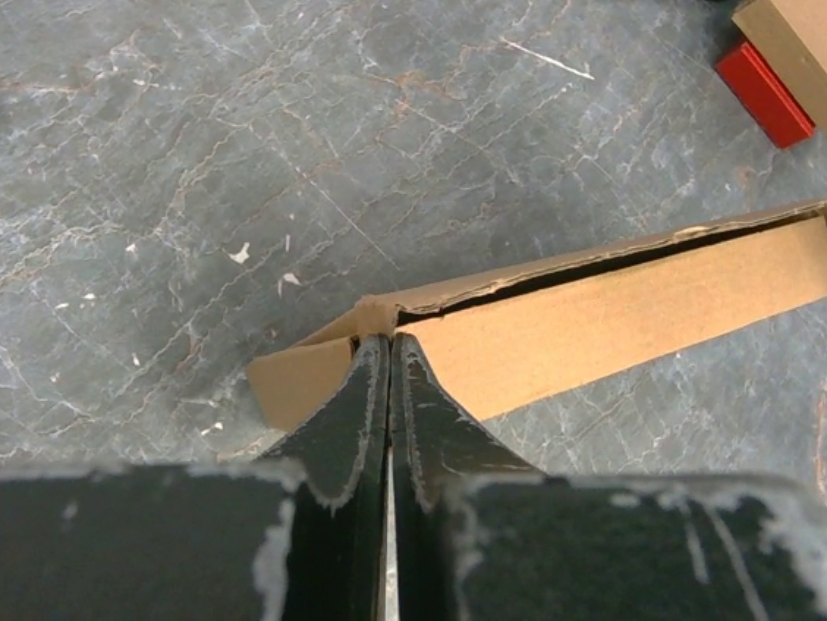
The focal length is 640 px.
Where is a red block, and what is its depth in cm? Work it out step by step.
Location: (754, 84)
Endpoints: (730, 52), (800, 142)
Size in pixels = sqrt((800 - 730)^2 + (142 - 52)^2) = 114 px
True size ≈ 8.2 cm
Depth = focal length * true size / size in pixels = 640 * 8.2 / 114 = 46.0 cm
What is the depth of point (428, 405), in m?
0.10
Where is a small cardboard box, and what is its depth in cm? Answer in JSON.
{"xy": [798, 19], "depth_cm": 41.8}
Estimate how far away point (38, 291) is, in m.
0.25
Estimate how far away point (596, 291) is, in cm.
18.9
